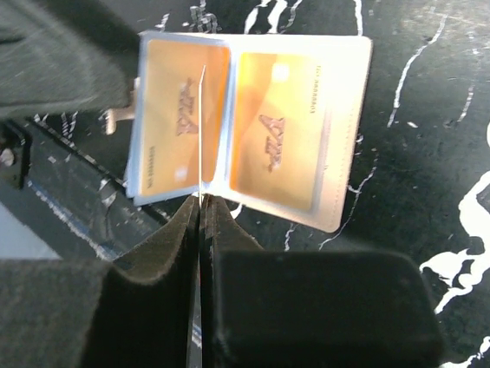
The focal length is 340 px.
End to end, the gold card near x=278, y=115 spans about 85 mm.
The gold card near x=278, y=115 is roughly 53 mm across.
